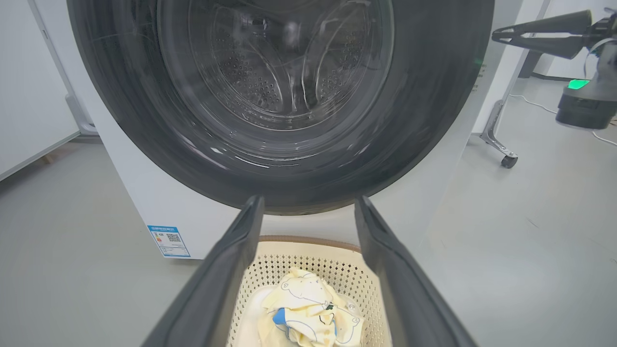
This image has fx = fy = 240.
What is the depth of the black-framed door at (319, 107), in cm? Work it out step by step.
Physical span ≈ 45.5 cm
Endpoints: (106, 107), (462, 107)
Apparent span = 462 - 106 = 356 px
Distance = focal length × physical span / apparent span = 240 × 45.5 / 356 = 30.7 cm
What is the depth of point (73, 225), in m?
0.662
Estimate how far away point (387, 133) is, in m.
0.322
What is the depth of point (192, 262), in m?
0.567
